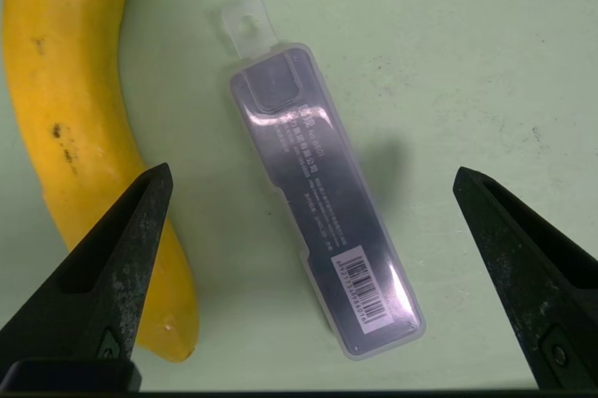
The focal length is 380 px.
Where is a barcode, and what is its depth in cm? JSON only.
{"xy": [363, 289], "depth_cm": 15.0}
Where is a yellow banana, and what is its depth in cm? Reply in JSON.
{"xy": [77, 150], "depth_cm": 12.8}
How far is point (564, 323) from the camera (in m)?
0.074
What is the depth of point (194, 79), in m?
0.160
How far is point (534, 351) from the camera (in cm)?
8.4
